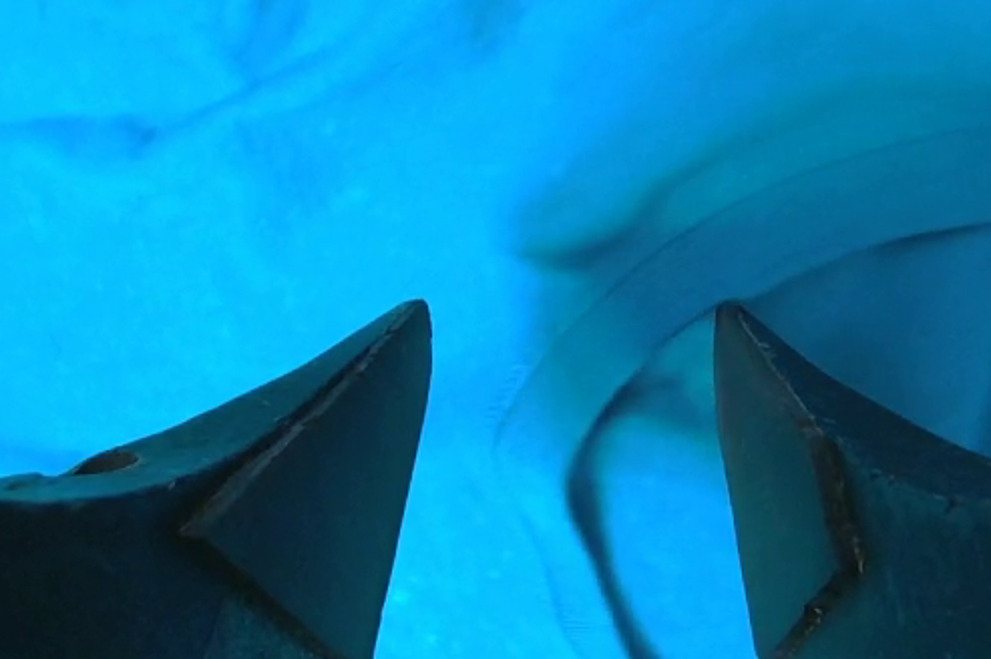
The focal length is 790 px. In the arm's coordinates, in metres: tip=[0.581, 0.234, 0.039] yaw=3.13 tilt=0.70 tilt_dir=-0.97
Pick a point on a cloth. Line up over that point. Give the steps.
Cloth: at (573, 45)
Where the gripper would land: (603, 291)
Offset right in the picture ≈ -0.004 m
Offset up in the picture ≈ 0.049 m
Picture right, in the arm's axes = (cos(yaw), sin(yaw)) = (cos(3.13), sin(3.13)) = (-1.000, 0.012)
Picture up, in the arm's axes = (-sin(yaw), cos(yaw)) = (-0.012, -1.000)
Move = offset right · picture right + offset up · picture up = -0.004 · (-1.000, 0.012) + 0.049 · (-0.012, -1.000) = (0.003, -0.049) m
Target = tip + move = (0.581, 0.234) + (0.003, -0.049) = (0.584, 0.185) m
Length of the move = √(0.003² + (-0.049)²) = 0.049 m
Already lined up (within 0.02 m)? 0.049 ≥ 0.02, so no
